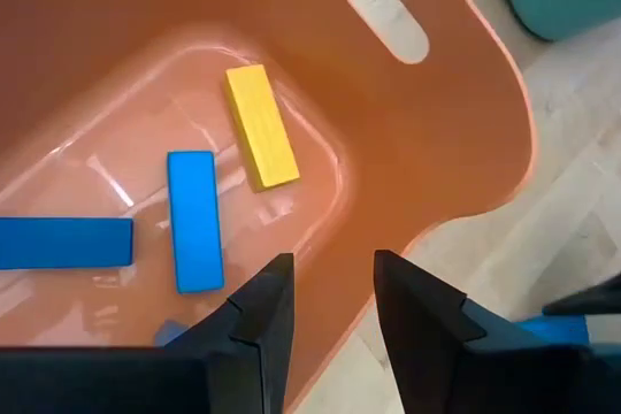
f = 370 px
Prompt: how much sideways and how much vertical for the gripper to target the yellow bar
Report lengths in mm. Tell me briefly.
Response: You'd go 31 mm left and 28 mm up.

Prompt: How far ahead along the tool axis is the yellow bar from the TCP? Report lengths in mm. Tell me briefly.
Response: I'd say 126 mm.

